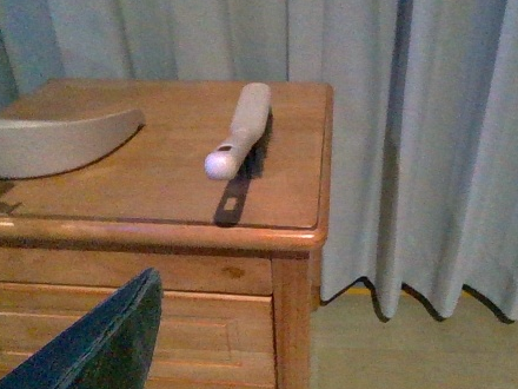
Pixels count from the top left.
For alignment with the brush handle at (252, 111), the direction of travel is left.
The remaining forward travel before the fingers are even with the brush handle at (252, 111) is 16.4 inches.
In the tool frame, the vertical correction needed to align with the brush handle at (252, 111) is 4.9 inches down.
